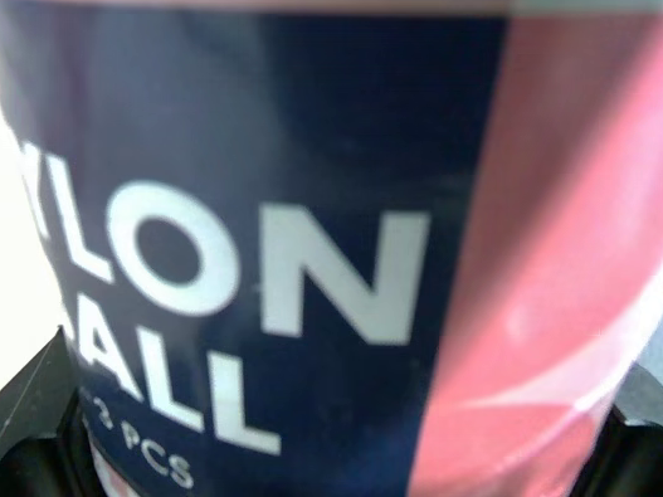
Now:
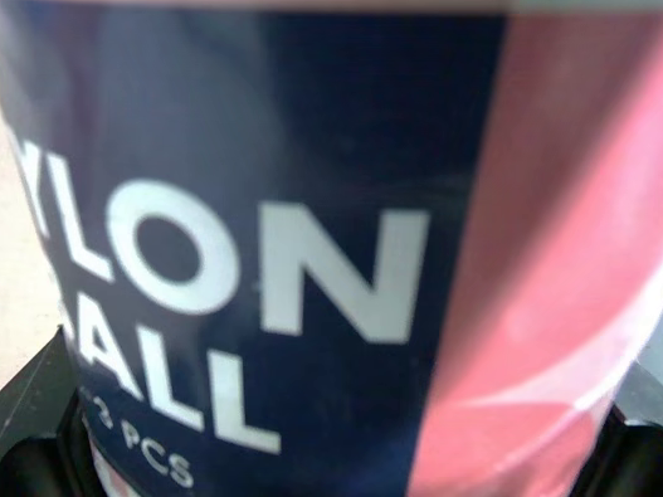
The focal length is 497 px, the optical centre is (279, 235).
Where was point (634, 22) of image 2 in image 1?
moved
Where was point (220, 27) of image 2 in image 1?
moved
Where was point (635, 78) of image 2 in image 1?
moved
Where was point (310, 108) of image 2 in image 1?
moved
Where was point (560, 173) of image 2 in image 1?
moved
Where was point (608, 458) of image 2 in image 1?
on the gripper
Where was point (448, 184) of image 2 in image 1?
on the gripper
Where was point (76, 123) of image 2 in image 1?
on the gripper
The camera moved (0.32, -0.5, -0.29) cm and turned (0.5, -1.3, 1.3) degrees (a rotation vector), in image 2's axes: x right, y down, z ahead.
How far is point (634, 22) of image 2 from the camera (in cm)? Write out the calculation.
Same point in image 1: it moved, so can't triangulate
Depth by eye ≈ 3.8 cm
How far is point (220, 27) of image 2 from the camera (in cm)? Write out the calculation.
Same point in image 1: it moved, so can't triangulate
Depth by eye ≈ 3.7 cm
